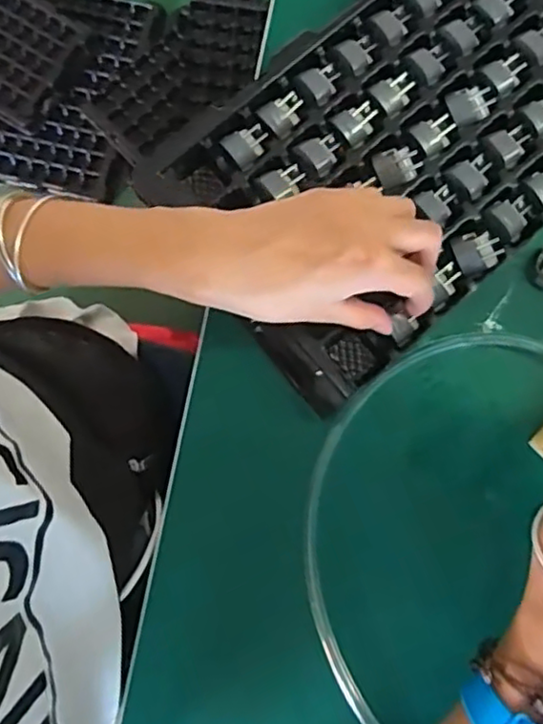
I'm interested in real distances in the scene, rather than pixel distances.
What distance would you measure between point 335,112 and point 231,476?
0.254 meters

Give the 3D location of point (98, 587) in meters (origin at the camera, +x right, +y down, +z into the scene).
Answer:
(-0.094, 0.120, 0.377)

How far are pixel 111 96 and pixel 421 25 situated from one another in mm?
783

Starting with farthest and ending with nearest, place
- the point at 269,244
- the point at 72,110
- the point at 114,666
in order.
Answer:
the point at 72,110
the point at 114,666
the point at 269,244

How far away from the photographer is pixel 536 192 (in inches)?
15.80

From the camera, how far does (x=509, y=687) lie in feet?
1.101

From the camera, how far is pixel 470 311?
42.2cm

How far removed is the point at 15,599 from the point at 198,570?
151 millimetres

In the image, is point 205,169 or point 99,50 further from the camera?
point 99,50

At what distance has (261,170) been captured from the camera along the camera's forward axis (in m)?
0.403

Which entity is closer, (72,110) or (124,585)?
(124,585)

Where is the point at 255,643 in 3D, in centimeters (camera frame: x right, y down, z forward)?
(-0.9, 17.2, 43.4)

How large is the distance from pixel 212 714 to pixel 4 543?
0.649ft

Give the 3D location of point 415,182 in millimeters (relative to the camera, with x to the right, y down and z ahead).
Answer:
(92, -114, 397)

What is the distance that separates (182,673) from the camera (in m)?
0.430

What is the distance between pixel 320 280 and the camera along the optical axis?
0.323 m

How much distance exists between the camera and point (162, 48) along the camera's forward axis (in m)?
1.065

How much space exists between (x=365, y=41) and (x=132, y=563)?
1.205 ft

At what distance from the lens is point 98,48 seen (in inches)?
46.54

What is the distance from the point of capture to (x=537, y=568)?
1.143 ft

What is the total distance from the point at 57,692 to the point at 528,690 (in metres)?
0.222

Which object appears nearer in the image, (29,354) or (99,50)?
(29,354)

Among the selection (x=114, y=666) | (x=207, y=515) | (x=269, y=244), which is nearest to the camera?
(x=269, y=244)
